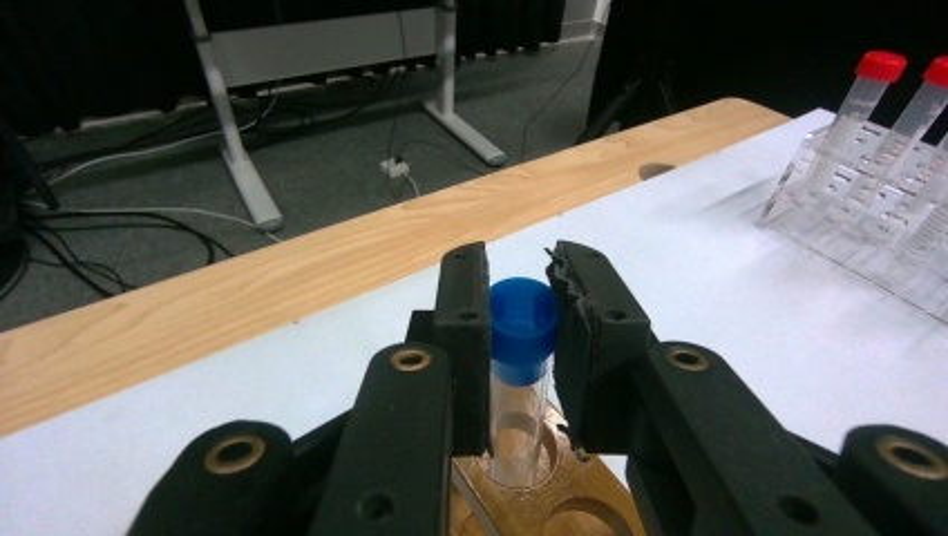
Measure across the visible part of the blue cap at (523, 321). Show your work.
Real span ≈ 2.1 cm
Opposite edges: (523, 278), (523, 385)
Span in pixels = 385 - 278 = 107 px
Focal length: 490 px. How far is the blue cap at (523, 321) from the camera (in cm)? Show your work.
Distance from the camera = focal length × real span / span in pixels = 490 × 2.1 / 107 = 9.6 cm
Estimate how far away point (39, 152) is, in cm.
150.6
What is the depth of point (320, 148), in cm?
163.6
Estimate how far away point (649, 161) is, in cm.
47.2
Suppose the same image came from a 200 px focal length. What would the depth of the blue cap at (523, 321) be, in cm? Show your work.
Distance from the camera = focal length × real span / span in pixels = 200 × 2.1 / 107 = 3.9 cm
